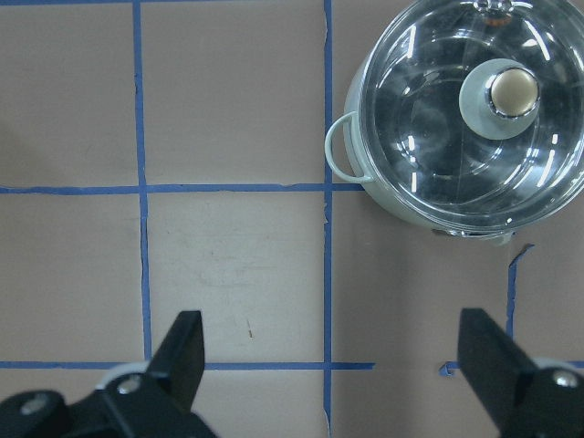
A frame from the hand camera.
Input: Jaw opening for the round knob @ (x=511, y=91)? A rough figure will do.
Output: About 37 millimetres.
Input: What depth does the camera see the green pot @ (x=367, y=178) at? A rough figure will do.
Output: About 423 millimetres.
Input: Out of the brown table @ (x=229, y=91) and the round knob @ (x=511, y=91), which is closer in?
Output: The round knob.
